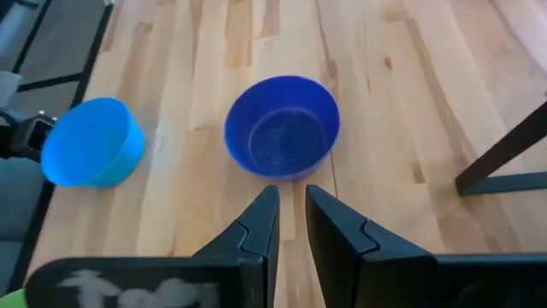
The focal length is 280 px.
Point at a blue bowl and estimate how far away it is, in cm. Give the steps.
Position in the image: (282, 127)
Edges: (265, 176), (298, 76)
Size in pixels = √((298 − 265)² + (176 − 76)²) = 105 px
Physical size ≈ 11.4 cm
Distance from the camera = focal length × physical size ÷ size in pixels = 280 × 11.4 ÷ 105 = 30.4 cm
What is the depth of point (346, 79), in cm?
34.2
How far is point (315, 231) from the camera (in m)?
0.092
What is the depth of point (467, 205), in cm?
25.4
